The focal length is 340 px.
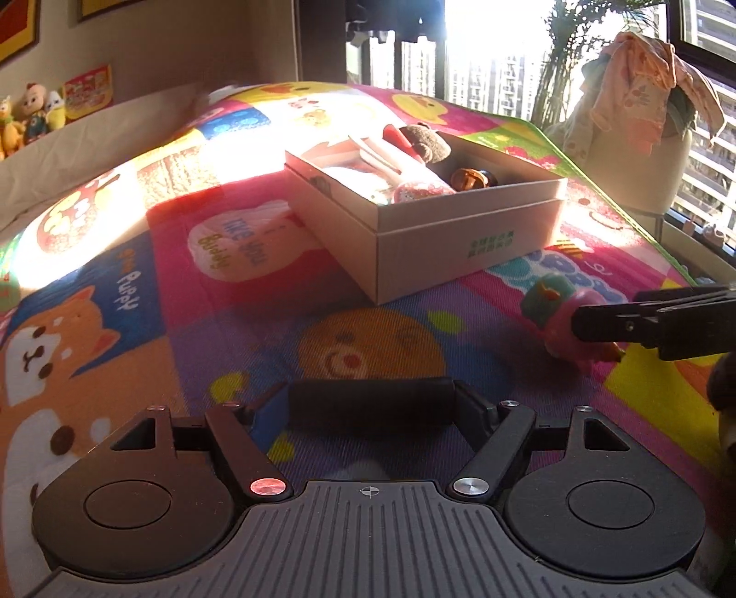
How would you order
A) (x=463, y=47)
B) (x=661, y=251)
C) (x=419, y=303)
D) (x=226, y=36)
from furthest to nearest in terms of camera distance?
(x=463, y=47) > (x=226, y=36) > (x=661, y=251) > (x=419, y=303)

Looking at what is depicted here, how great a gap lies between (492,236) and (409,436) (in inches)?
6.34

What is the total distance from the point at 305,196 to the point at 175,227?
161mm

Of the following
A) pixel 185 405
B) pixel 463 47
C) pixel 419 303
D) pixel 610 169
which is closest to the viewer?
pixel 185 405

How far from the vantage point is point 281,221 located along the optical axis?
1.097ft

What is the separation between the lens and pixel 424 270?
0.227 m

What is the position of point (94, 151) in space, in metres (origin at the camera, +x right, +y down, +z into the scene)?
(-1.078, -0.599, 0.930)

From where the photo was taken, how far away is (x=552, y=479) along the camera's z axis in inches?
2.27

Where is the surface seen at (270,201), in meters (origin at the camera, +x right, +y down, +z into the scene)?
(-0.112, -0.117, 0.373)

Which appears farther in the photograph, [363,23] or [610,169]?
[363,23]

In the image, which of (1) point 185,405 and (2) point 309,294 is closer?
(1) point 185,405

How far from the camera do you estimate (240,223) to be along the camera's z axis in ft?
1.104

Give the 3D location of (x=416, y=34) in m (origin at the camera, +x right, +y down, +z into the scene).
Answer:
(0.288, -1.602, 1.573)

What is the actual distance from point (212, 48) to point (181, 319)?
59.71 inches

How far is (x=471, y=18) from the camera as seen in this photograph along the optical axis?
1.931 metres

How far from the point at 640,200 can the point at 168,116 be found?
175.1 centimetres

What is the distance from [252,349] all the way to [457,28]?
3096 mm

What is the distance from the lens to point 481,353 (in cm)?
19.3

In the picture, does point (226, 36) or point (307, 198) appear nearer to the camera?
point (307, 198)

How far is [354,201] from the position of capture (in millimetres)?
209

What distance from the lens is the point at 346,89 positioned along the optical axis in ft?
1.755

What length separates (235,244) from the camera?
30.1 cm

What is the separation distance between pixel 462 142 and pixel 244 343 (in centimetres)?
31.7
